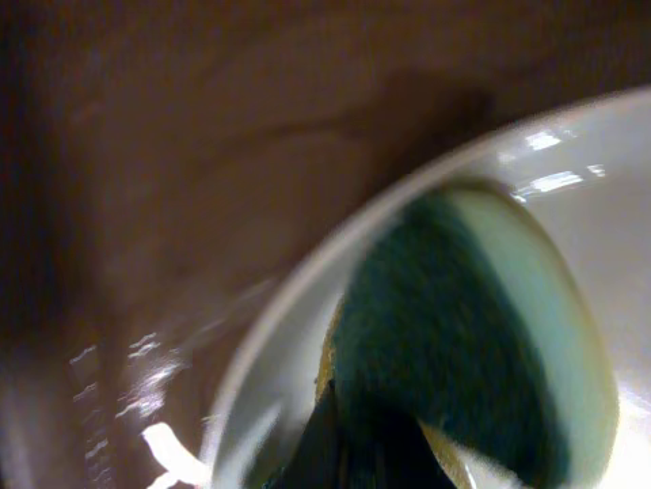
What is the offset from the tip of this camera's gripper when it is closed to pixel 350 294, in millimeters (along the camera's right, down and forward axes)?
(-3, -23, 5)

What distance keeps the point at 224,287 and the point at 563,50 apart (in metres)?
0.090

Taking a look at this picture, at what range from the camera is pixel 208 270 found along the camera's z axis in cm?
10.8

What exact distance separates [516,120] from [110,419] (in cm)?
12.6

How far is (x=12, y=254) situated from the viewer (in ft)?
0.382

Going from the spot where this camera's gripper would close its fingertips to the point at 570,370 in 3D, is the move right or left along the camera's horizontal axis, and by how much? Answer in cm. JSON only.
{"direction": "right", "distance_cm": 4.8}

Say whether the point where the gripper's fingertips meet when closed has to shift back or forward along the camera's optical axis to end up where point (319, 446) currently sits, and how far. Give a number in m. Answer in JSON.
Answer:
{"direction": "back", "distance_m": 0.029}

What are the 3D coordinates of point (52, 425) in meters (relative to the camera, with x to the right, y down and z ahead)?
(-0.074, 0.049, 0.127)

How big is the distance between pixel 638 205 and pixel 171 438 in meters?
0.127

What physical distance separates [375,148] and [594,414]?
0.081 meters

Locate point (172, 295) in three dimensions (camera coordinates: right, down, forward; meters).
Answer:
(-0.037, 0.012, 0.111)

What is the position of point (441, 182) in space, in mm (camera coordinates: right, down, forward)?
(24, -13, 91)

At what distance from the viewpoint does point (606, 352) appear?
0.095 m

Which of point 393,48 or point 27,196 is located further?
point 27,196

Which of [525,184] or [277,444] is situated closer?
[525,184]

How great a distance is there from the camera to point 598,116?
0.082 meters

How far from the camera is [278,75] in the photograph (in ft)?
0.308

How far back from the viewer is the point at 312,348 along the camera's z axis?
10.7 cm

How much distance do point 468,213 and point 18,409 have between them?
0.130m

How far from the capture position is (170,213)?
0.347 feet

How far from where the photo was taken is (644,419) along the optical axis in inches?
3.79

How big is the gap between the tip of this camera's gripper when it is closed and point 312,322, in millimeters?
22

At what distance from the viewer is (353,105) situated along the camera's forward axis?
0.093 meters
